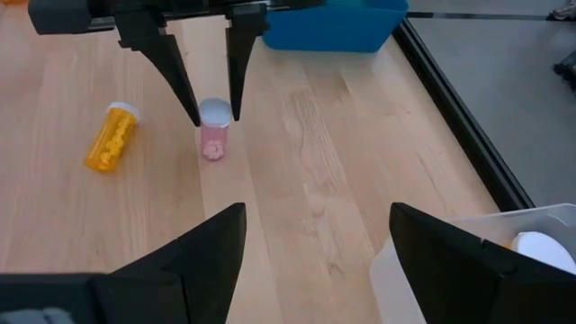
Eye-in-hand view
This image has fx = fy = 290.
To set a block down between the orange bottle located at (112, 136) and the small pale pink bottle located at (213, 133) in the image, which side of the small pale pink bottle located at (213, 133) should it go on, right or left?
left
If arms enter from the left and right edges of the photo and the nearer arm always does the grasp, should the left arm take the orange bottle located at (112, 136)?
yes
